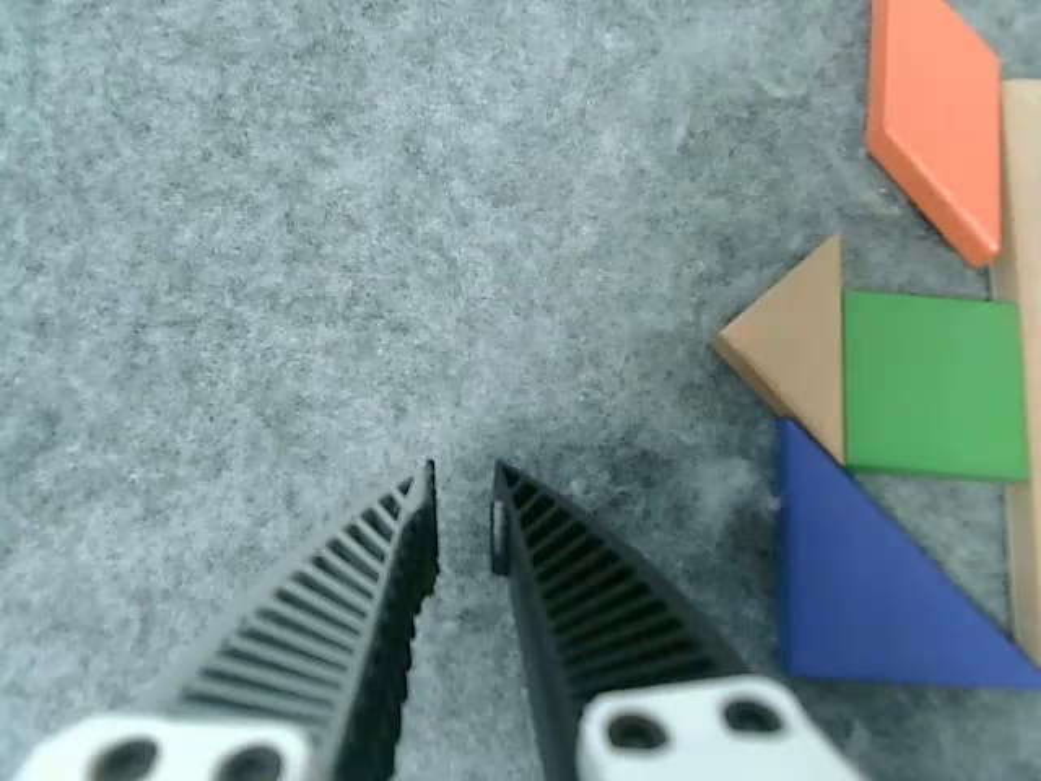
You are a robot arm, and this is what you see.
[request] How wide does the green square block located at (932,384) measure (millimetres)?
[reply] Something like 34 millimeters.
